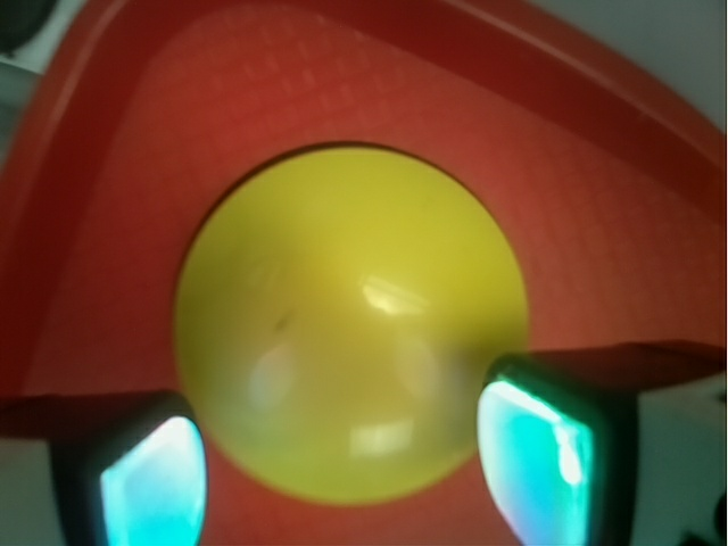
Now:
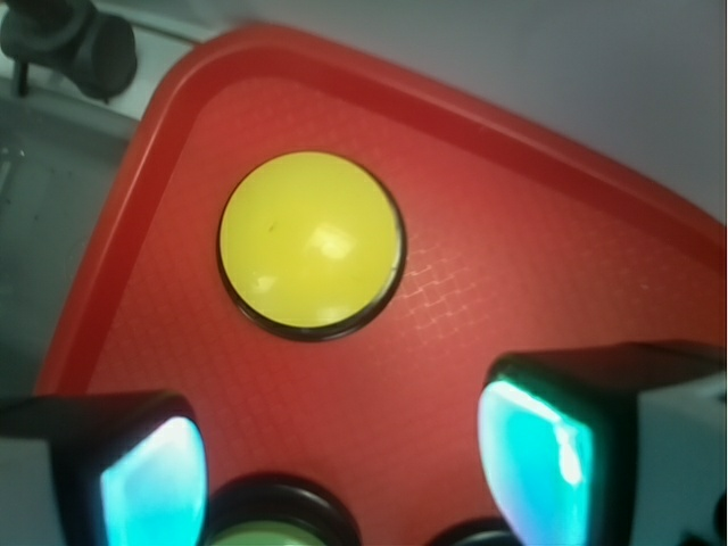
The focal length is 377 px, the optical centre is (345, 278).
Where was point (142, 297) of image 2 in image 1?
[63, 381]
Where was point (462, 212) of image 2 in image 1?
[589, 249]
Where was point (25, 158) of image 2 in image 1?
out of view
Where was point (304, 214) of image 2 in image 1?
[349, 283]
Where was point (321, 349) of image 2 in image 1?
hidden
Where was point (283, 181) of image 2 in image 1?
[306, 210]
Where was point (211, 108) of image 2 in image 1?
[169, 57]
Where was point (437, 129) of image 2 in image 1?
[560, 108]
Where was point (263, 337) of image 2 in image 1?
hidden
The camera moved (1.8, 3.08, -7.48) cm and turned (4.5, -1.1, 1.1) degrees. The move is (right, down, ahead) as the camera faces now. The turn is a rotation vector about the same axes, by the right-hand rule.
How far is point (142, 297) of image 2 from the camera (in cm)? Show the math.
Same point in image 1: (63, 381)
Lens distortion: too large to triangulate
Depth ~ 17.7 cm
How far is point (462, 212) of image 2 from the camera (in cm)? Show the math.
Same point in image 1: (589, 249)
Lens distortion: too large to triangulate
Depth ~ 18.3 cm
